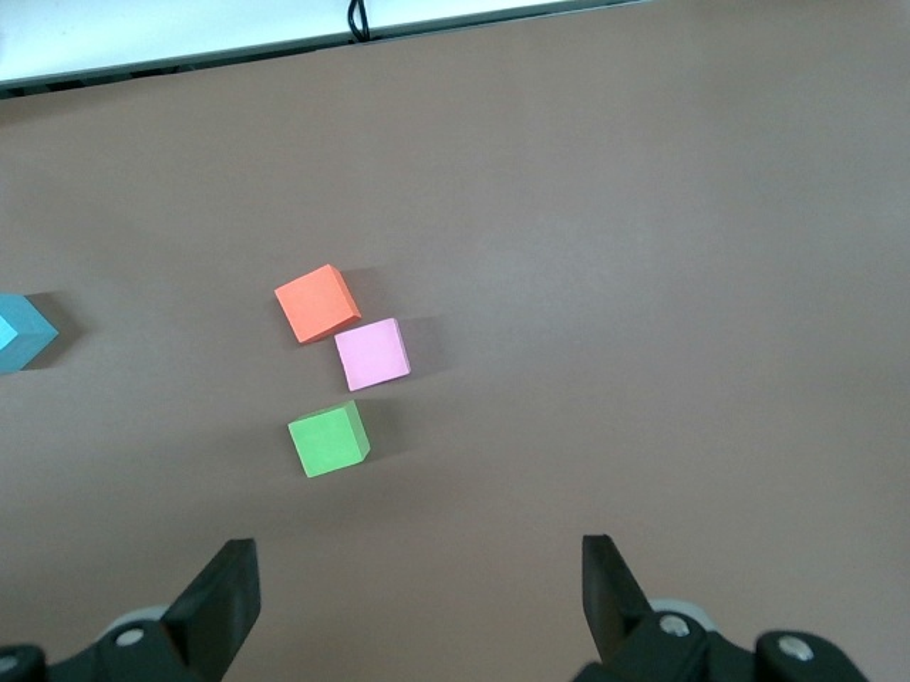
<question>Suppose a camera move to centre the orange cube at <317, 301> is too large. Which side of centre will the orange cube at <317, 301> end up on, right or left?</question>
<answer>right</answer>
<question>To drag the orange cube at <317, 301> away from the centre of the photo, which way should it be pulled, left or right?</question>
<answer>left</answer>
